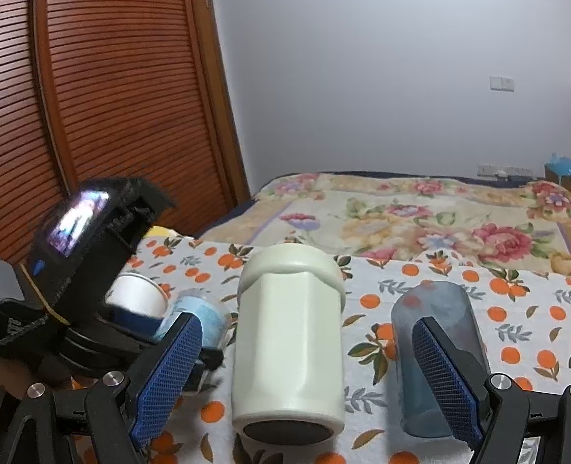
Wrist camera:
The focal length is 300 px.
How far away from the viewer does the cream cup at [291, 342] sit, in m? About 0.171 meters from the camera.
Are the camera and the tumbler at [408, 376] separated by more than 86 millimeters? Yes.
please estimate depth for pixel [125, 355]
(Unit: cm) 12.4 centimeters from the camera.
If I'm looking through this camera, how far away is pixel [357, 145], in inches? About 80.5 inches.
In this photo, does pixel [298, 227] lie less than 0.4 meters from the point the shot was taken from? No.
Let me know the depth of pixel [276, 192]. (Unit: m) Estimated at 1.309 meters.
